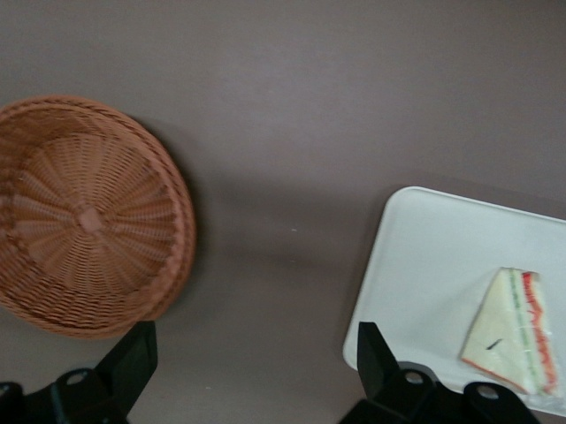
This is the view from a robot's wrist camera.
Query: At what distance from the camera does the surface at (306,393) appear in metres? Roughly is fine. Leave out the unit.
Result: 0.50
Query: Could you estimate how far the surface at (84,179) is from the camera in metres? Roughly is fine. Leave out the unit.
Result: 0.43
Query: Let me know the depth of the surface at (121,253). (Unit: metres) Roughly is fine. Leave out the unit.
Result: 0.45
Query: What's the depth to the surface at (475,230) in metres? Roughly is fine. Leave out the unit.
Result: 0.43
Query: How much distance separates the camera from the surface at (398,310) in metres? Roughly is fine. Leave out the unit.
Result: 0.46
